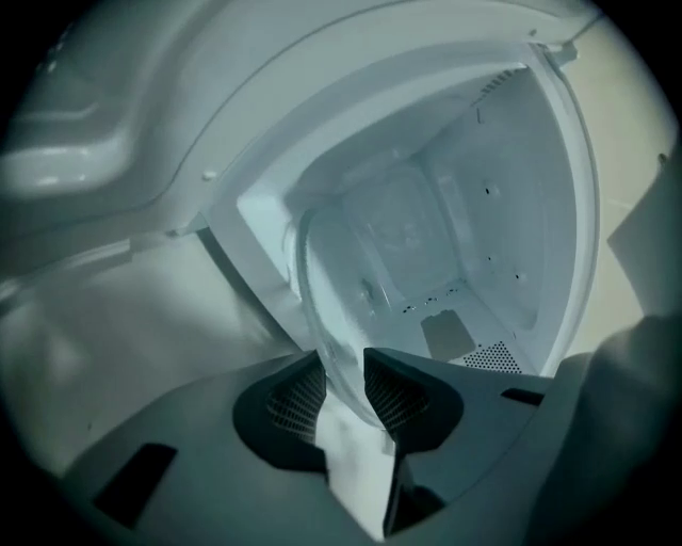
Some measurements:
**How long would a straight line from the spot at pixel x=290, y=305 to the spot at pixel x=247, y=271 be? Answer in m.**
Estimated: 0.039 m.

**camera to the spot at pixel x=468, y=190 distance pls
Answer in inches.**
Around 7.2 in.

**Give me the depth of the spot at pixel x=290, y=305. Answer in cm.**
Roughly 11.0 cm from the viewpoint.

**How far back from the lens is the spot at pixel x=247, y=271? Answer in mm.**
Its depth is about 88 mm.

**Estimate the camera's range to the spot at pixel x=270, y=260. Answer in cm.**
Approximately 8.3 cm.

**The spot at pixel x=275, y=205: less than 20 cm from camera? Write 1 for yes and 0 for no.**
1

